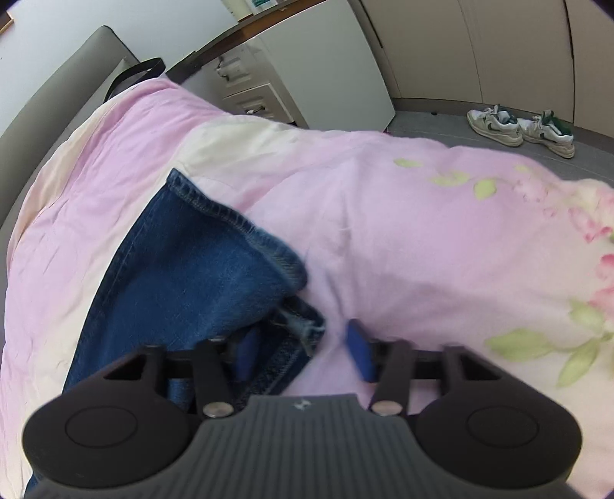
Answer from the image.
Q: Estimate depth: the spot at pixel (100, 177). Report lengths in inches. Don't use digits.
A: sixteen inches
Q: camera distance: the spot at pixel (408, 121) less than the spot at pixel (431, 55)? Write 1 for yes and 0 for no.
A: 0
Q: Estimate the camera's range to the spot at pixel (281, 151). Report lengths in inches. Don't use digits.
A: eleven inches
Q: Estimate the extra distance from the camera to the spot at pixel (472, 86) compared with the spot at pixel (308, 189). Report lengths in inches. Don't use digits.
A: twenty-seven inches
